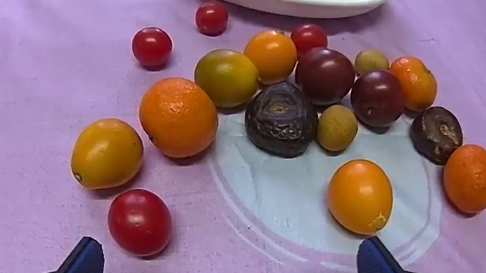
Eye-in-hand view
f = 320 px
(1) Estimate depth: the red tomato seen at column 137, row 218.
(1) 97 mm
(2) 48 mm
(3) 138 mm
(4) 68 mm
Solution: (3) 138 mm
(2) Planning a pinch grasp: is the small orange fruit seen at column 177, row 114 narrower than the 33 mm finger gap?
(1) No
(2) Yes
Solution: (1) No
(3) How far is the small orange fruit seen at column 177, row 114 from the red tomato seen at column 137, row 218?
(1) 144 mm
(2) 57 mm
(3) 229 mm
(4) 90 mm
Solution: (2) 57 mm
